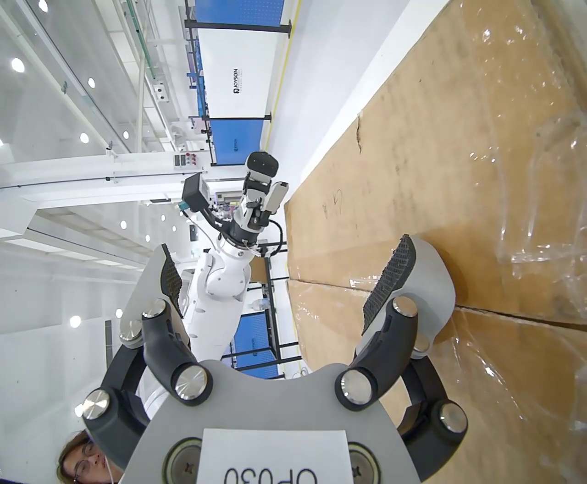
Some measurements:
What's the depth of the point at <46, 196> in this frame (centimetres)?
roughly 302cm
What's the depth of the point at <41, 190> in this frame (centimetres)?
roughly 297cm
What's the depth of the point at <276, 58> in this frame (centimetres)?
roughly 270cm
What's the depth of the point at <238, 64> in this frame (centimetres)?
roughly 267cm
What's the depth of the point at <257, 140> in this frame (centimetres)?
roughly 396cm
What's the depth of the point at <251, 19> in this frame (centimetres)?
roughly 221cm
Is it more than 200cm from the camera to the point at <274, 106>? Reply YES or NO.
YES
